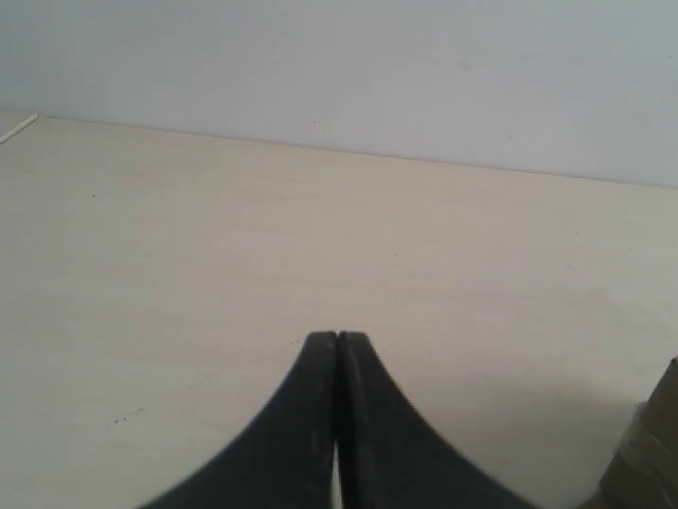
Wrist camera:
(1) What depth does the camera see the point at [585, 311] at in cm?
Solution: The depth is 45.5 cm.
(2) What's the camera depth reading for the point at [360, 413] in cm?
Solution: Around 8.2 cm.
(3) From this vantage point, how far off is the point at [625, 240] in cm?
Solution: That's 57.0 cm.
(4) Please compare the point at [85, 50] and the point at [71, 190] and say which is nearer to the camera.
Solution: The point at [71, 190] is closest.
